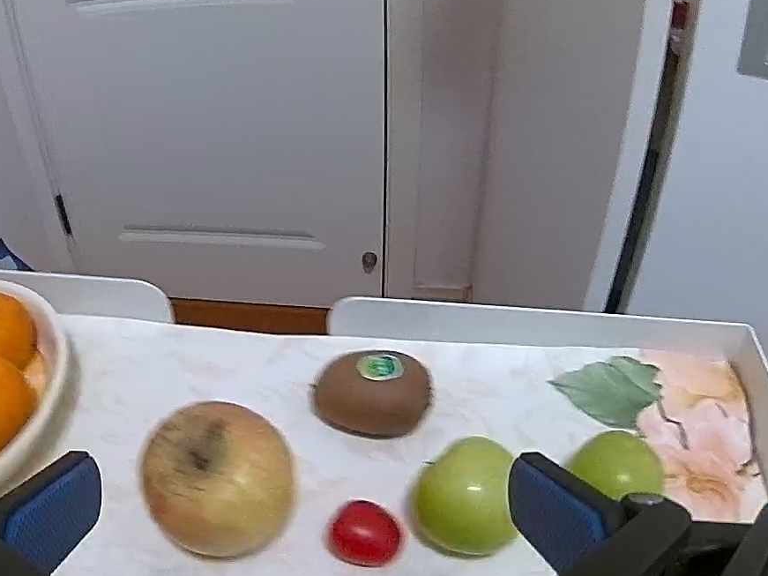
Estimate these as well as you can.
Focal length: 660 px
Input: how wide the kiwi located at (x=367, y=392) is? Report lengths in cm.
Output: 6.3 centimeters.
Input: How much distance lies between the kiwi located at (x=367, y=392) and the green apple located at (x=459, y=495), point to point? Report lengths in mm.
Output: 82 millimeters.
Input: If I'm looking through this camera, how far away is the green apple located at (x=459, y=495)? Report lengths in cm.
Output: 27.5 centimeters.
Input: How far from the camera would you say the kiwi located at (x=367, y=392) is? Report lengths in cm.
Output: 33.8 centimeters.
